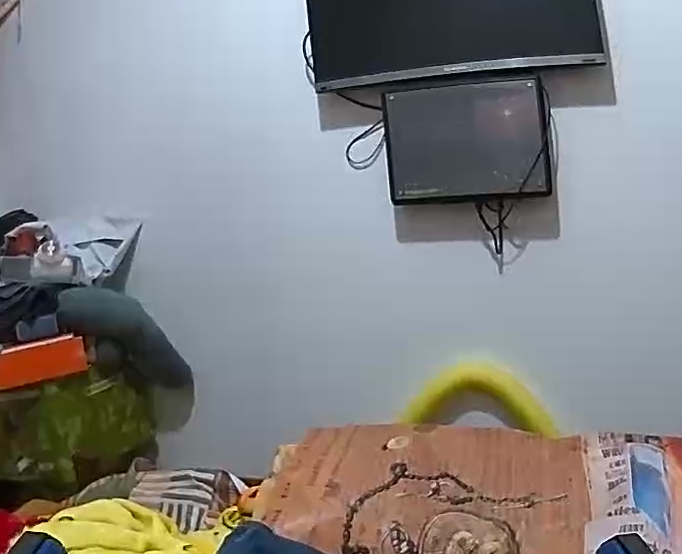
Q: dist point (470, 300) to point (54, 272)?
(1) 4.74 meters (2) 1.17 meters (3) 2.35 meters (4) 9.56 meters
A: (2)
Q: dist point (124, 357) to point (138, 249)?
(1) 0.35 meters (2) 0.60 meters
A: (1)
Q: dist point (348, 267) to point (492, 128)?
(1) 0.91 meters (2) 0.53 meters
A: (2)
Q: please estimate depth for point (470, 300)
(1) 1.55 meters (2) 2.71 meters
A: (1)
